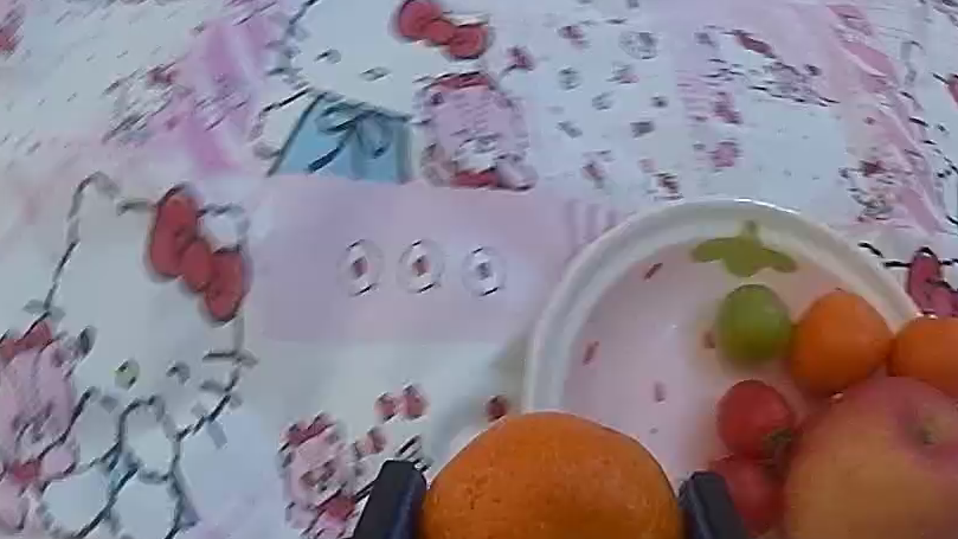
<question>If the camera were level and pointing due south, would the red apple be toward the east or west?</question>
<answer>west</answer>
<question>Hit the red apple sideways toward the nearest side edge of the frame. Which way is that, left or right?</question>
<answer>right</answer>
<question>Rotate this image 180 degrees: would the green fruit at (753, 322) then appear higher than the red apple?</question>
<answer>no</answer>
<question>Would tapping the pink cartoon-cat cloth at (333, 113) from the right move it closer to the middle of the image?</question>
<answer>no</answer>
